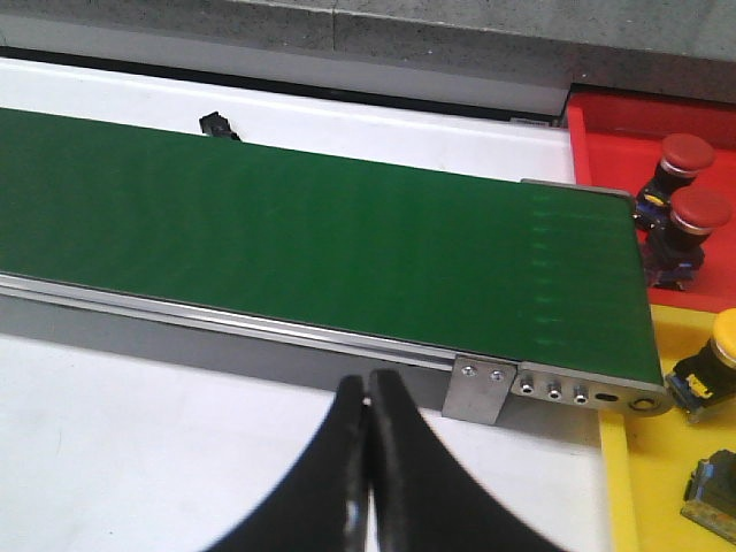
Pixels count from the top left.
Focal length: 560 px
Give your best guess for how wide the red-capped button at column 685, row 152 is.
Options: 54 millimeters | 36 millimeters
36 millimeters
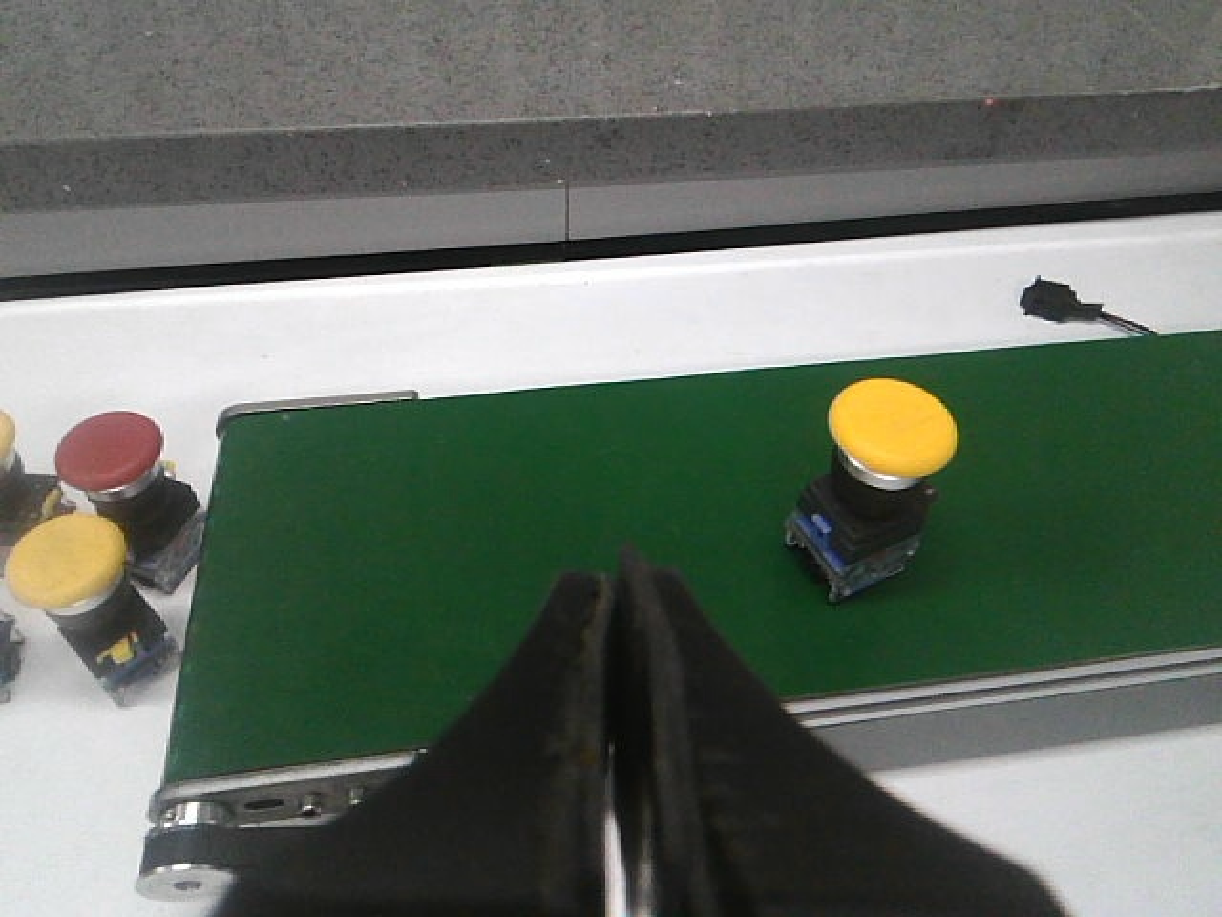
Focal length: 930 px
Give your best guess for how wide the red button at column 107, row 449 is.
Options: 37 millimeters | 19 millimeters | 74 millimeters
37 millimeters
